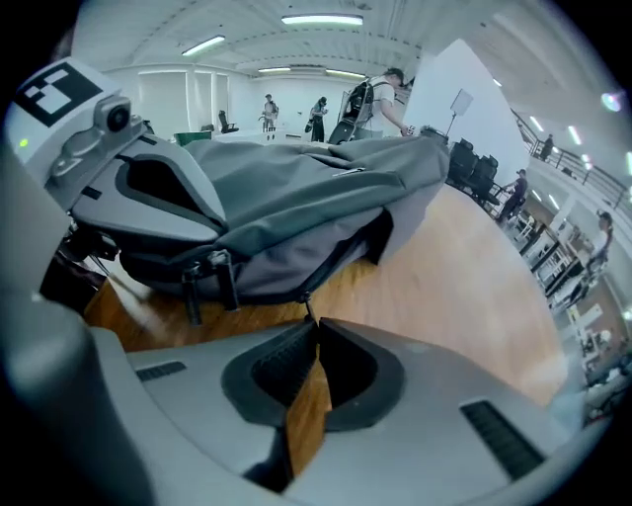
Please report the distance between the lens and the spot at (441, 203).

around 43.9 centimetres

